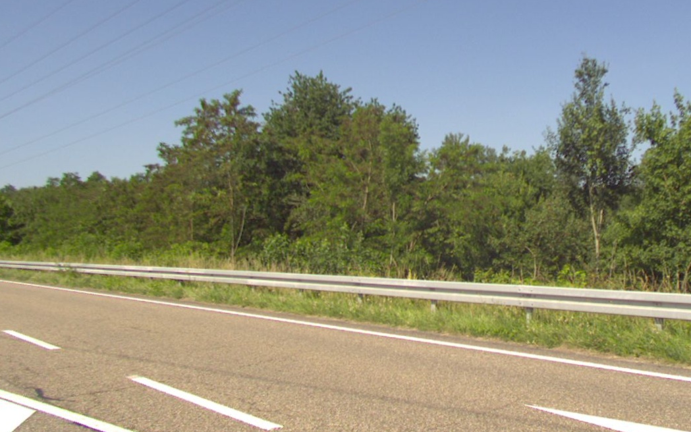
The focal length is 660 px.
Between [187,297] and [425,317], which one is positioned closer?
[425,317]

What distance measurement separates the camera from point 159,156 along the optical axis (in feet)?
141

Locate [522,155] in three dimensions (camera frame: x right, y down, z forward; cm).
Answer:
(1008, -338, 3647)

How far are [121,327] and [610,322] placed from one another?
8647 mm

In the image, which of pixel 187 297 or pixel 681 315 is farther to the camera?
pixel 187 297

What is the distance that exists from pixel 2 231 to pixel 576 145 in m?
67.8

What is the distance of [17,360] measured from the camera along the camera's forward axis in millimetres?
9314

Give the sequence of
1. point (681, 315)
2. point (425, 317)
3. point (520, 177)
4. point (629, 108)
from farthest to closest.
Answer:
point (520, 177), point (629, 108), point (425, 317), point (681, 315)

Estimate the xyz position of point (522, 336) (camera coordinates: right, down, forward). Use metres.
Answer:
(2.45, 1.63, 8.83)

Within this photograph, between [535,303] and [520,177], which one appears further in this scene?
[520,177]

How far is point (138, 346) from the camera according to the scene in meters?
10.2

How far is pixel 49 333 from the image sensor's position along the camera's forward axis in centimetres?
1213

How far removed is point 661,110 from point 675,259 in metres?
3.68

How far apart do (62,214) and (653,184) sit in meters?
44.0

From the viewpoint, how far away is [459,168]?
2350cm

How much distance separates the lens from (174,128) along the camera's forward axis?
33440 millimetres

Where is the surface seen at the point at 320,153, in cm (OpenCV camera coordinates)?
(-119, -309, 3413)

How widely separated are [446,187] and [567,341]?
1781 cm

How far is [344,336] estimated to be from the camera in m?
10.3

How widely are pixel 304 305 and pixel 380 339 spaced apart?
368 cm

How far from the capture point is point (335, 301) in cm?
1445

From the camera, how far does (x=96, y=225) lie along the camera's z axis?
4814 centimetres

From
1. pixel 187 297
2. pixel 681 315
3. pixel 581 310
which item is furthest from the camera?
pixel 187 297
